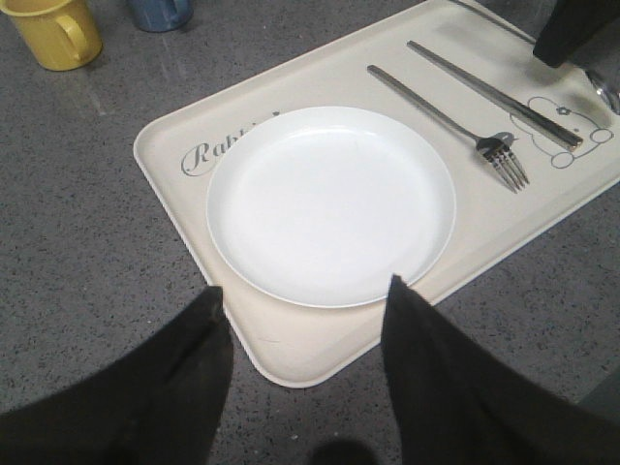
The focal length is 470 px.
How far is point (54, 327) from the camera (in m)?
0.322
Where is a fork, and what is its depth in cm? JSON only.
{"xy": [494, 149], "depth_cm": 37.5}
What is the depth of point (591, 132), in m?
0.398
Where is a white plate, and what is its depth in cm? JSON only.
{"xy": [330, 201], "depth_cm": 36.9}
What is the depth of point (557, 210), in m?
0.356
